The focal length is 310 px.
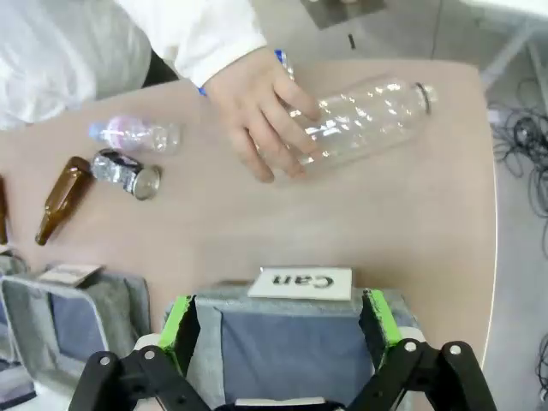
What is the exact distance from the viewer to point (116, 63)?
1.981ft

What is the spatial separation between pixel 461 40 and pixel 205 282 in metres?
1.546

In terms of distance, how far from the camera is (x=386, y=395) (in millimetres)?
73

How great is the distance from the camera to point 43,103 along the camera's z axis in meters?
0.539

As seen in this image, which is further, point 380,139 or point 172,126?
point 172,126

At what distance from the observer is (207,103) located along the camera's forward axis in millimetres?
433

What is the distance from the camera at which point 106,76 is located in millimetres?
598

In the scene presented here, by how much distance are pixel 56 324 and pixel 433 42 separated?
1728mm

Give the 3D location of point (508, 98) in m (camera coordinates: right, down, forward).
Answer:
(1.056, -0.512, 1.046)

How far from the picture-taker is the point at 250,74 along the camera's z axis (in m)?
0.286

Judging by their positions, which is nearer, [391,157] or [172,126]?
[391,157]

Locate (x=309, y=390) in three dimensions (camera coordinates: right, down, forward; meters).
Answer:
(0.047, 0.237, 0.363)

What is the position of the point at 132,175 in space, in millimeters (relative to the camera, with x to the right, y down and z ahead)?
(-198, -50, 398)

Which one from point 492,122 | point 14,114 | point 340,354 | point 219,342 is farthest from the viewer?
point 492,122

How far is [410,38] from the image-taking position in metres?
1.208

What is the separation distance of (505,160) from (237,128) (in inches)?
50.12

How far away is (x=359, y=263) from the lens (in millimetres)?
366

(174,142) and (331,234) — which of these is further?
(174,142)

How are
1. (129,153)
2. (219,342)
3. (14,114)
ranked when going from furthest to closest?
(14,114) > (129,153) > (219,342)

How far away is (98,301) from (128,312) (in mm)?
63

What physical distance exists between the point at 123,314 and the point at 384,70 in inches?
19.30

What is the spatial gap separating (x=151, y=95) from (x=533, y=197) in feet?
4.663

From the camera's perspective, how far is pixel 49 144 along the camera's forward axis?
0.529 meters
